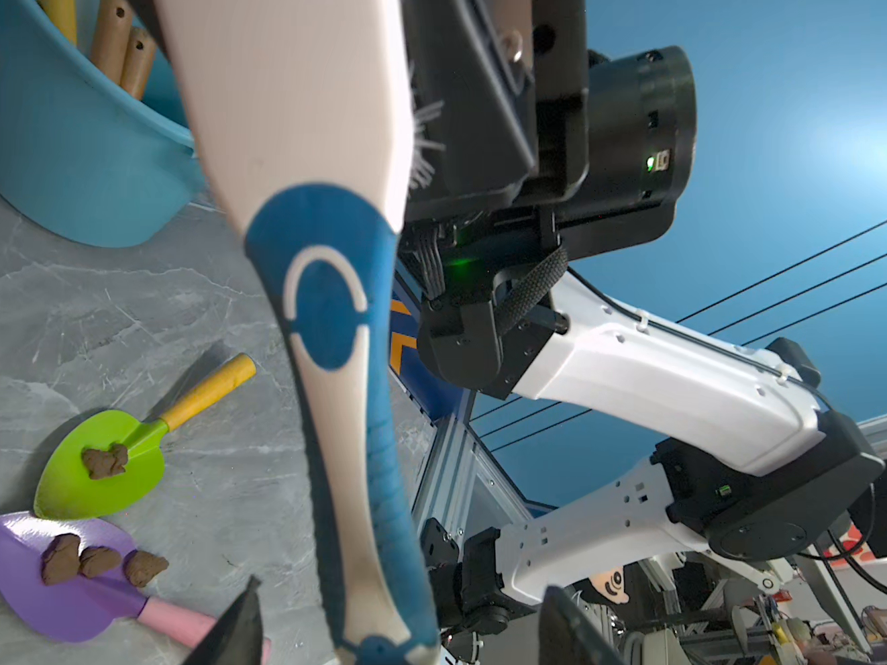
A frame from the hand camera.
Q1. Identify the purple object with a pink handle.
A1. It is a small toy-like garden trowel with brown clumps on its blade.

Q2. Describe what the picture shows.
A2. A blue and white brush is seen close up above a grey marbled surface with a green trowel, a purple trowel and a blue bucket, while white and black robot arms stand in front of a blue wall.

Q3. Vertical misalignment, gripper frame, to the brush at (333, 296): how much and which way? [centimeters]
A3. up: 6.4 centimeters

Q4. Tell the distance of the fingers tips to the green trowel at (82, 499). [centimeters]
A4. 34.1 centimeters

Q5. what's the side-to-side gap from the fingers to the brush at (333, 296)
[centimeters]
A5. left: 1.1 centimeters

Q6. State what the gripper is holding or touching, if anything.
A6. The gripper appears to be holding a blue and white brush.

